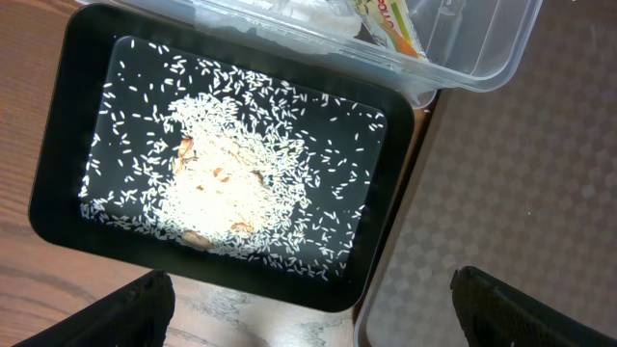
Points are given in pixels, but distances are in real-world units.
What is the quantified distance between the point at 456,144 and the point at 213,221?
0.234 m

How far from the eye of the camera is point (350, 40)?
17.5 cm

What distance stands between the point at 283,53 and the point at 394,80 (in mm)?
88

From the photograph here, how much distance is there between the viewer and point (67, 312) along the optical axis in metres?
0.292

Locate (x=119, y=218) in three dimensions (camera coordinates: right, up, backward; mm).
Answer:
(-174, -40, -282)

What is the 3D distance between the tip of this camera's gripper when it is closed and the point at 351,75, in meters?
0.192

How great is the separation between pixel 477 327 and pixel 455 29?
0.269 metres

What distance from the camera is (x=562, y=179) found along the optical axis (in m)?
0.297

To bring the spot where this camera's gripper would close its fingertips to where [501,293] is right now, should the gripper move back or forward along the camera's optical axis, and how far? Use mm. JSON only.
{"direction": "back", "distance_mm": 24}

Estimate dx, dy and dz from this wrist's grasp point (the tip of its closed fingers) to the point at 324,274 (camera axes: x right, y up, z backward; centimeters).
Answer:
(1.4, -6.1, -20.1)

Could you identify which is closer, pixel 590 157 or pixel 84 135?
pixel 84 135

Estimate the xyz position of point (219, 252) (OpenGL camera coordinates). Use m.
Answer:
(-0.084, -0.072, -0.289)

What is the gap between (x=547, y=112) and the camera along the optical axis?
290 millimetres

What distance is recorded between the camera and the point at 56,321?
0.958ft

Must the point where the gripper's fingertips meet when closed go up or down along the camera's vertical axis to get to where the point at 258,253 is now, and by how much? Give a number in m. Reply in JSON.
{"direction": "down", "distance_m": 0.040}

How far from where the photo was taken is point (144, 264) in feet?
0.837

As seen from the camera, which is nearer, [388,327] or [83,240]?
[83,240]

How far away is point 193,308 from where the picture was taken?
29.8 cm

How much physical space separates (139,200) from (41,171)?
73mm

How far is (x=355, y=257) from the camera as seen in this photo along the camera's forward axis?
29.0 centimetres

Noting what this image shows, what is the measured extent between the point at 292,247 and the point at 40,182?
20.9 centimetres

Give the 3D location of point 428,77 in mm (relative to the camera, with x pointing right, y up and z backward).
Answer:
(72, 59, -190)

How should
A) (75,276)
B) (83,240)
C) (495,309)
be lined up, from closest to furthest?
(495,309), (83,240), (75,276)

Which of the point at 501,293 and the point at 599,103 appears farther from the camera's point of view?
the point at 599,103

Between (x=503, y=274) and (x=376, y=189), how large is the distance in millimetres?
155

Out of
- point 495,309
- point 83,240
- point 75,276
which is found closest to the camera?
point 495,309

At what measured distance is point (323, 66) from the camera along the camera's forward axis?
0.248 m
